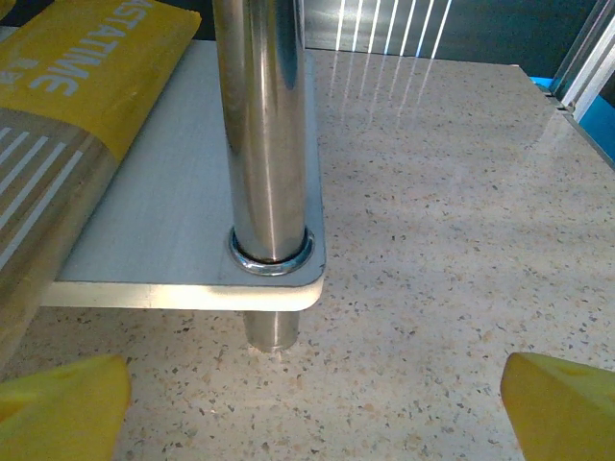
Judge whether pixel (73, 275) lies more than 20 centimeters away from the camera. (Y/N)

N

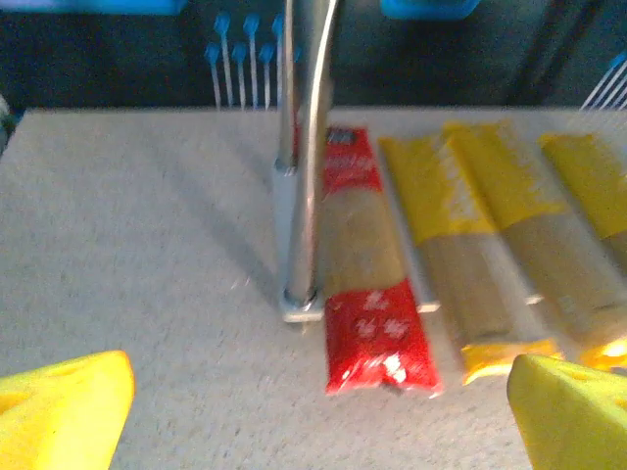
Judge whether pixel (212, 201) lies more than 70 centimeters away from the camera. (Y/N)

N

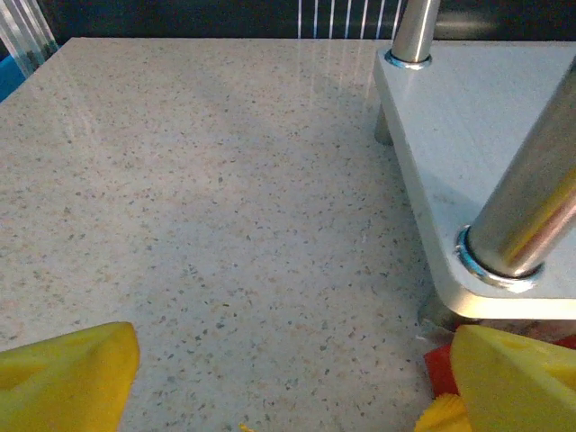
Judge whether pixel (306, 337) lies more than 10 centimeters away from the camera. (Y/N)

Y

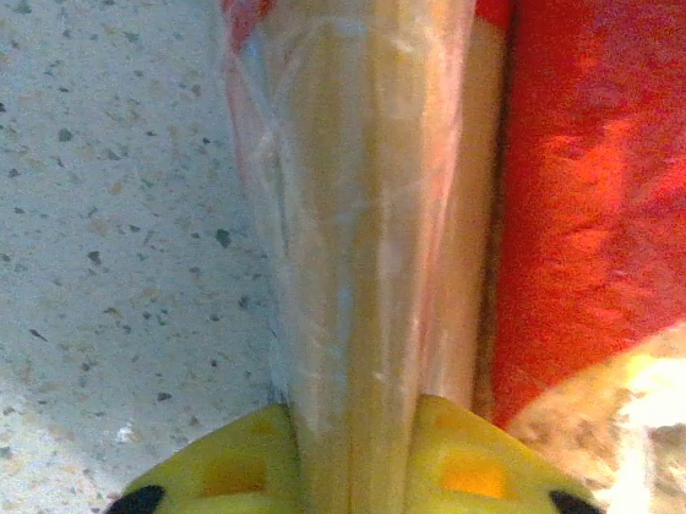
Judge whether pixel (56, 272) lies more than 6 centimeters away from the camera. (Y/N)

Y

